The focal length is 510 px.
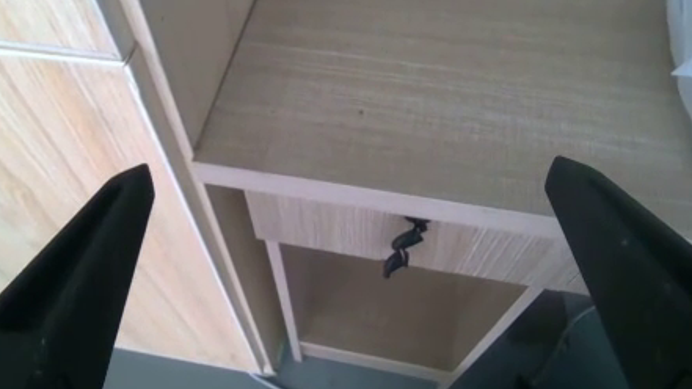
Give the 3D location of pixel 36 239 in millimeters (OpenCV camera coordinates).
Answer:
(-309, 45, 488)

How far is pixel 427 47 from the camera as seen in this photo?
428 millimetres

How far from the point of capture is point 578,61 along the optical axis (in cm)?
42.5

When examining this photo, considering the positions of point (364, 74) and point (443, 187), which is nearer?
point (443, 187)

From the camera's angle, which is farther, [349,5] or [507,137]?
[349,5]

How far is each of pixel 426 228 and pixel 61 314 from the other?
0.322 meters

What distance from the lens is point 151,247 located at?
0.464 metres

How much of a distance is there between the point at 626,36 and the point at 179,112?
362mm

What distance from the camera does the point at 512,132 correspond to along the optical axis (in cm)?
38.3

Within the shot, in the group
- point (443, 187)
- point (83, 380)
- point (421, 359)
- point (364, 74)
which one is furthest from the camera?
point (421, 359)

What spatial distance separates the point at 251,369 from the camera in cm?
83.9

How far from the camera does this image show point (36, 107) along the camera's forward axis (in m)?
0.308

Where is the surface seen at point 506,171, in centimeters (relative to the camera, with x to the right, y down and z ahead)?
(10.7, -1.5, 36.4)

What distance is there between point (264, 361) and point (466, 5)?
0.612 m

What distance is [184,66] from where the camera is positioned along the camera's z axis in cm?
32.4

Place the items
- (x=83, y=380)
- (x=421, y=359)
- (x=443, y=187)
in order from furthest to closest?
(x=421, y=359) → (x=443, y=187) → (x=83, y=380)

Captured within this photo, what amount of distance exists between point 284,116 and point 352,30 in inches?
4.27

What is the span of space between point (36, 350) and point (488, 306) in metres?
0.634

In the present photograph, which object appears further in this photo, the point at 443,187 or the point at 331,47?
the point at 331,47

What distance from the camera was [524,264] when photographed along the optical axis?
0.438 meters

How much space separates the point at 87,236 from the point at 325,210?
0.314 meters

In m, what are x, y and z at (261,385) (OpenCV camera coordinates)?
(-0.155, 0.342, 0.915)

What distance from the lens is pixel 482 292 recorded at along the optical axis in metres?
0.701
